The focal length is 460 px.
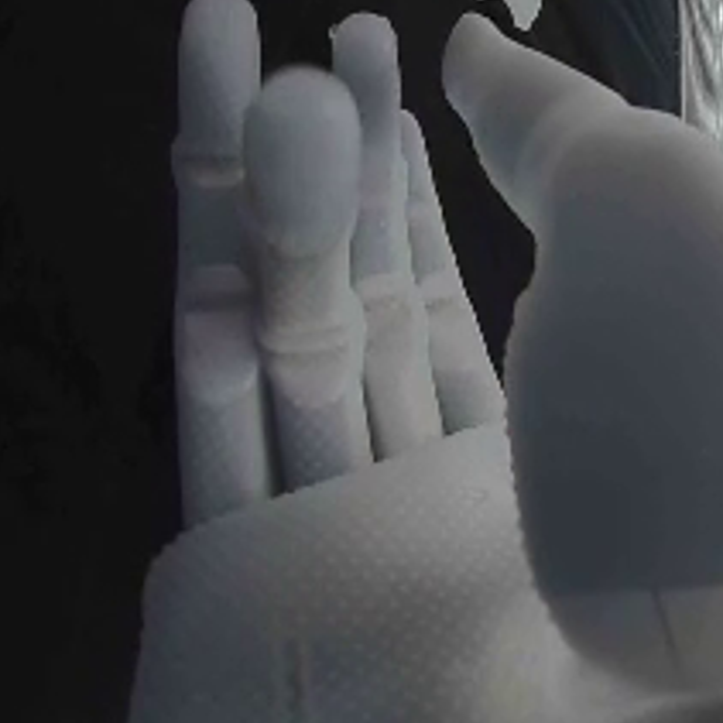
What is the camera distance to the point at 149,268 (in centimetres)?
48.7

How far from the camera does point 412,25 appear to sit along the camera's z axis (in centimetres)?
65.8

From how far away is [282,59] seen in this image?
1.784 ft

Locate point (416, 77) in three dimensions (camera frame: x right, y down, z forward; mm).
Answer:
(72, -358, 669)

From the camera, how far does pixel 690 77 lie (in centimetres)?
136.8

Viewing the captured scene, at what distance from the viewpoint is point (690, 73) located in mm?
1373

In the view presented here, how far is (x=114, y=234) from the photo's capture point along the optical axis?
466 mm

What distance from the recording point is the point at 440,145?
0.698 metres

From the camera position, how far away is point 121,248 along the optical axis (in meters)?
0.470

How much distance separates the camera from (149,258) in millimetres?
485
